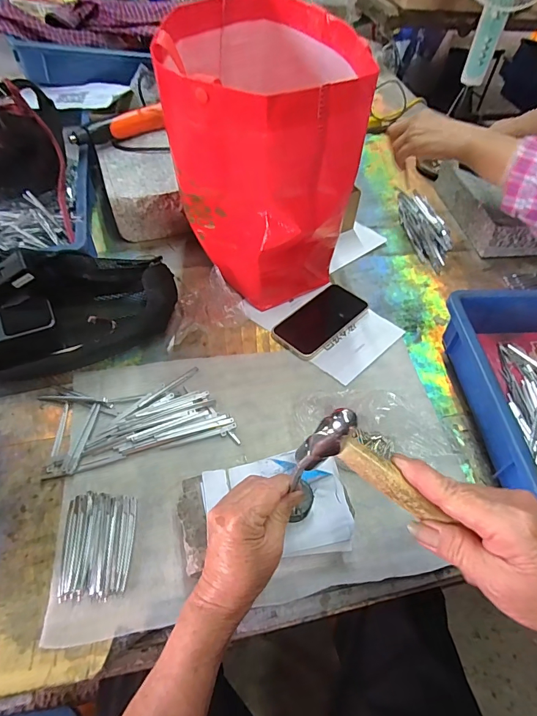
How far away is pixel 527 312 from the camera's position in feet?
1.886

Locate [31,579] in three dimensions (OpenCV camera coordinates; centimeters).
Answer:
(-22.3, 21.1, 37.4)

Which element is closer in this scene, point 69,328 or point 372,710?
point 372,710

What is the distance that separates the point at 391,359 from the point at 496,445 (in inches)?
6.78

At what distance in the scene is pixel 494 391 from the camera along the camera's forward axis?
432 mm

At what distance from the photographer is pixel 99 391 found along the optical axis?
496 millimetres

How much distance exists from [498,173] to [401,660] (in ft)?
2.063

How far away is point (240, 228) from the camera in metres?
0.536

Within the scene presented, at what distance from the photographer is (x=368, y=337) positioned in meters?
0.566

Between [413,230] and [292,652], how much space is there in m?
0.837

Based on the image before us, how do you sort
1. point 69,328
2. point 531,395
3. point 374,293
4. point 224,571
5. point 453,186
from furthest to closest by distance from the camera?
point 453,186
point 374,293
point 69,328
point 531,395
point 224,571

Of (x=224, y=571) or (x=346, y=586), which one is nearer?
(x=224, y=571)

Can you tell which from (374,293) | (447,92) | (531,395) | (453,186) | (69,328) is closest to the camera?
(531,395)

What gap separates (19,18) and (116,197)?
44.2 cm

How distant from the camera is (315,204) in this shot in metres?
0.488

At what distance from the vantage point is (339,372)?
1.721 ft

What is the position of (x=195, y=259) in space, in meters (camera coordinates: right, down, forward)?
(-0.116, -0.156, 0.658)

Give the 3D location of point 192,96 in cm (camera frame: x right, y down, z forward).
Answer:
(-7.1, -24.7, 39.8)

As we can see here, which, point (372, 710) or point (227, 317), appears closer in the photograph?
point (372, 710)

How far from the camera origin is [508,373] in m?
0.522

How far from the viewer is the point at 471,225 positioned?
698mm

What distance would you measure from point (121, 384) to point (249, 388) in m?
0.159

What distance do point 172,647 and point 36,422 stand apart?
12.62 inches
